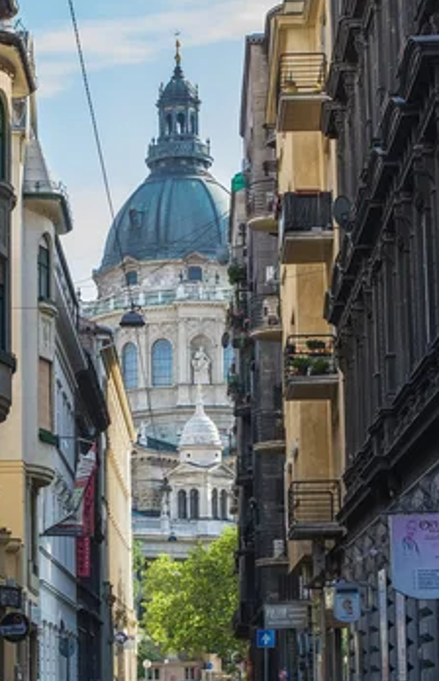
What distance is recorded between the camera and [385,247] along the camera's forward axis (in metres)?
30.7

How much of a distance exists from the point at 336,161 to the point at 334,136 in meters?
1.20

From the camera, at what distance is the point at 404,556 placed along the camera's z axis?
1971 centimetres

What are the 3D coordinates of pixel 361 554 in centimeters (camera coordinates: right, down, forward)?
(260, 393, 3654)

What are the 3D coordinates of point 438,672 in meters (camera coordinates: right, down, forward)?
(2.86, 4.35, 26.13)

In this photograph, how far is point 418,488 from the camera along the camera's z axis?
27691 mm

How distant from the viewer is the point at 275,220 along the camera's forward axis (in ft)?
188

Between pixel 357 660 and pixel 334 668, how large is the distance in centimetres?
787

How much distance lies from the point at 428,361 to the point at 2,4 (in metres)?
14.2

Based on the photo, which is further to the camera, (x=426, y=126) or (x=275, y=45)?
(x=275, y=45)

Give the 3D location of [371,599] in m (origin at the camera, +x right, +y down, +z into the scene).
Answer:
(2.58, 4.41, 33.91)

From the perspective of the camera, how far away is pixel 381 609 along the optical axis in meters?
32.6

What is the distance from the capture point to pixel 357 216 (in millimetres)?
32915

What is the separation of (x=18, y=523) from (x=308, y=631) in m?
9.86

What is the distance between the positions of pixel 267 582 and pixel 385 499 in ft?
124

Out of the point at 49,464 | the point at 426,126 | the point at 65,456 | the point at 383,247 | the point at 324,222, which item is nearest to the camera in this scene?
the point at 426,126

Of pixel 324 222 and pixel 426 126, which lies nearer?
pixel 426 126

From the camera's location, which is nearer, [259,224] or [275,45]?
[275,45]

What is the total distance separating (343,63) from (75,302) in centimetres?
3392

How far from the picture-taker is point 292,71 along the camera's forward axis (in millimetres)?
47239

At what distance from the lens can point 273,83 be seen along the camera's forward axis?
53.5 meters

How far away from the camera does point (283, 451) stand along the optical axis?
203 feet

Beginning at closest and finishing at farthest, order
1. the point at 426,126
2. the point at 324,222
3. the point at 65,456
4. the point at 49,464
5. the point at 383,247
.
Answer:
the point at 426,126 < the point at 383,247 < the point at 324,222 < the point at 49,464 < the point at 65,456
